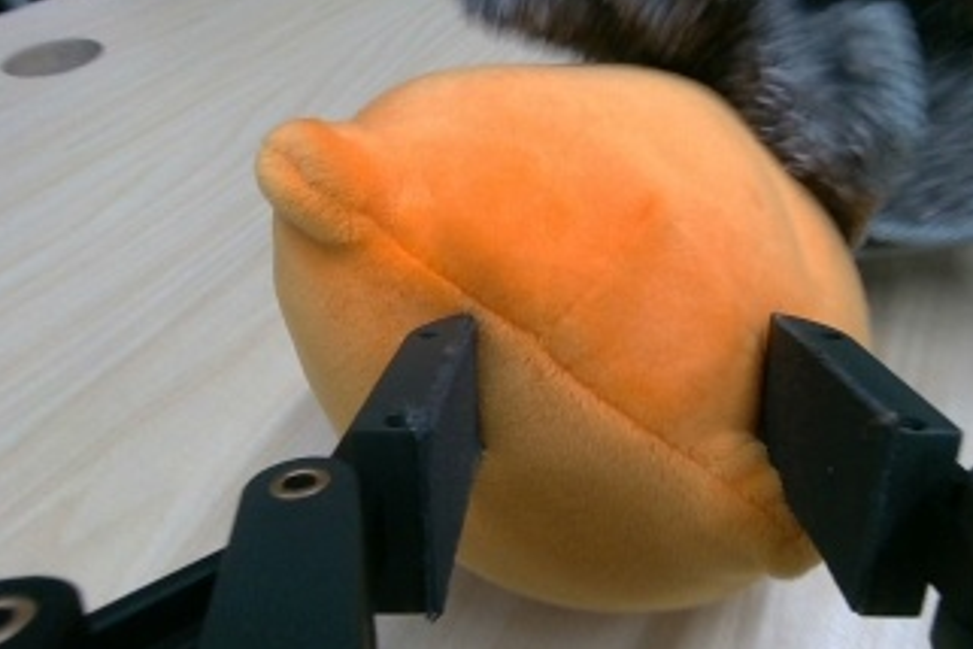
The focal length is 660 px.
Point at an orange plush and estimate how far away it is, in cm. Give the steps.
Pixel: (562, 201)
Endpoints: (503, 67), (662, 608)
Size in the image = sqrt((662 - 503)^2 + (608 - 67)^2) = 564 px
True size ≈ 10.4 cm
Distance from the camera = focal length * true size / size in the image = 660 * 10.4 / 564 = 12.2 cm
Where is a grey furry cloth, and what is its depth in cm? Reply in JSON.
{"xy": [847, 77], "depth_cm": 14.3}
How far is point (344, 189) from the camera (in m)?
0.094
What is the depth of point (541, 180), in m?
0.118
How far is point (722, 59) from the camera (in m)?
0.145
